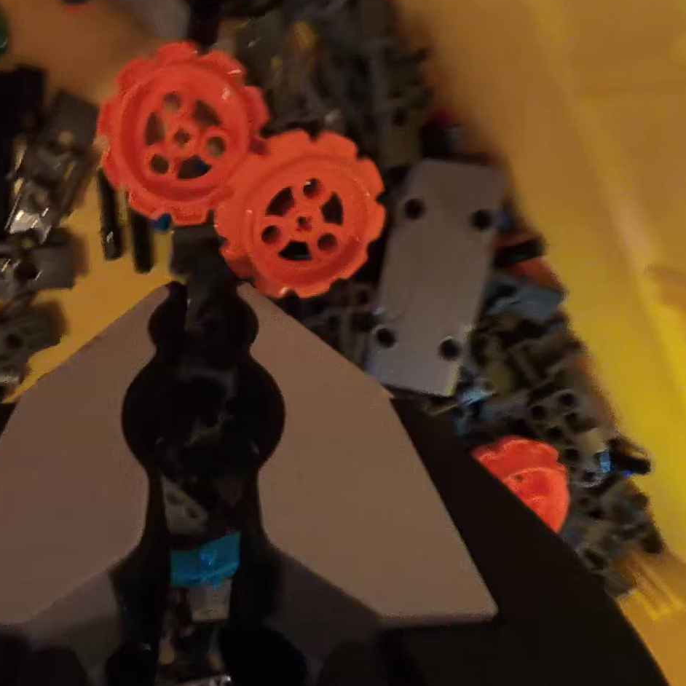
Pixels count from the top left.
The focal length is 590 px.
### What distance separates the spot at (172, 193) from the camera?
approximately 121 mm

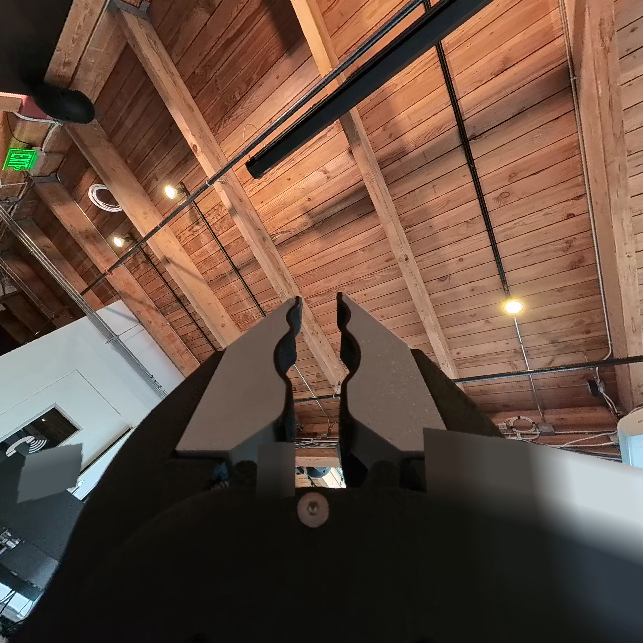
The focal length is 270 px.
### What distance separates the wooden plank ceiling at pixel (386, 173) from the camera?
approximately 2128 mm

